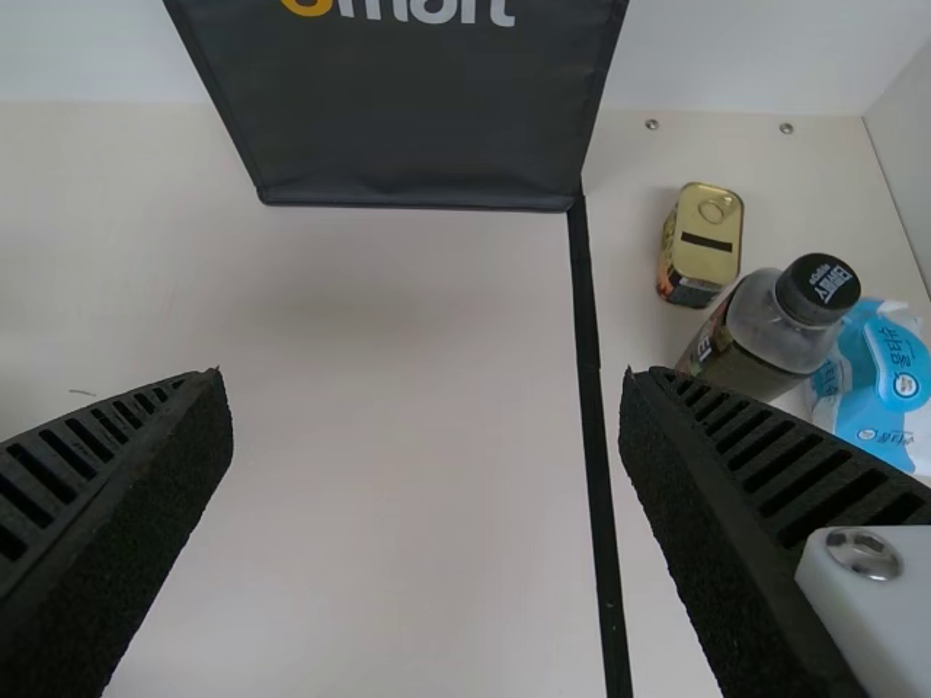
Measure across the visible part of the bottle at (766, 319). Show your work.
True span ≈ 6.7 cm
Opposite edges: (731, 293), (823, 363)
Span in pixels = sqrt((823 - 731)^2 + (363 - 293)^2) = 116 px
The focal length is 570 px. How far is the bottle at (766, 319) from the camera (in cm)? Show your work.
Distance from the camera = focal length * true span / span in pixels = 570 * 6.7 / 116 = 32.9 cm
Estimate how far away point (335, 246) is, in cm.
51.7
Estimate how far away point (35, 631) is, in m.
0.062
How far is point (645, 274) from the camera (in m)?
0.511
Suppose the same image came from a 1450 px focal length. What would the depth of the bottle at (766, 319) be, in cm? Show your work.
Distance from the camera = focal length * true span / span in pixels = 1450 * 6.7 / 116 = 83.8 cm
